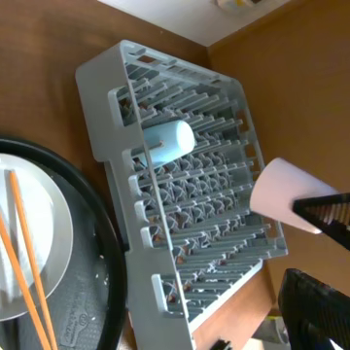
Camera-to-pink cup located at x=288, y=194 range (cm)? Round it. Tell me briefly.
Answer: Estimated at 38 cm.
Tell me the sideways offset of the pink cup located at x=288, y=194 relative to the end effector. Answer in cm. Round it. Tell me briefly.
Answer: Something like 20 cm right.
